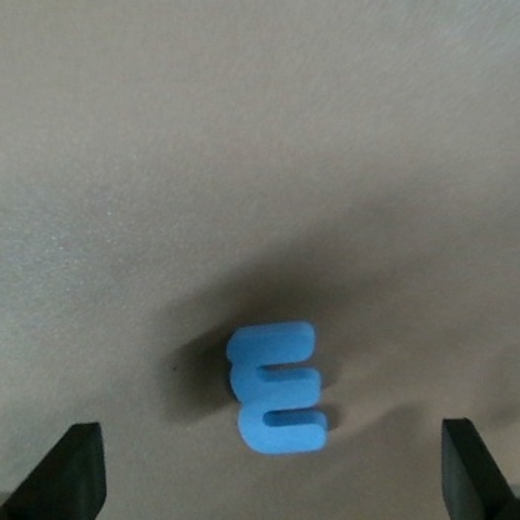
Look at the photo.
### Compute the real length of the small blue foam letter. Answer in a sentence.
I'd put the small blue foam letter at 1.5 inches.

### Grasp planning: width of the small blue foam letter? Tell me briefly.
The small blue foam letter: about 0.9 inches.

